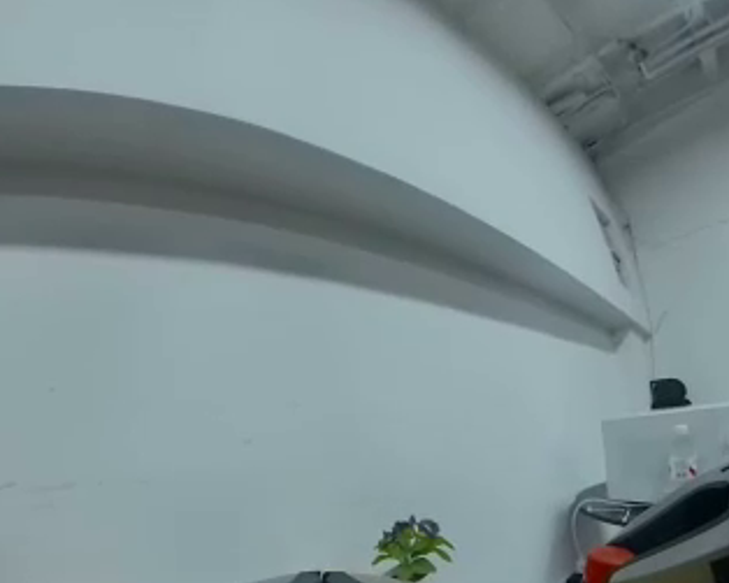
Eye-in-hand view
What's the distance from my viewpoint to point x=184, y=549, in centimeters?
35.4 cm
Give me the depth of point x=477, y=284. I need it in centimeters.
107.0 cm
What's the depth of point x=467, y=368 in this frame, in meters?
0.888 m
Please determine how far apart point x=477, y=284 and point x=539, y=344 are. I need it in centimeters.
39.8 cm
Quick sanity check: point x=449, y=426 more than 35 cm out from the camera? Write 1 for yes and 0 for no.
1
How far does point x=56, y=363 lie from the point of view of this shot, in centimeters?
36.6 cm
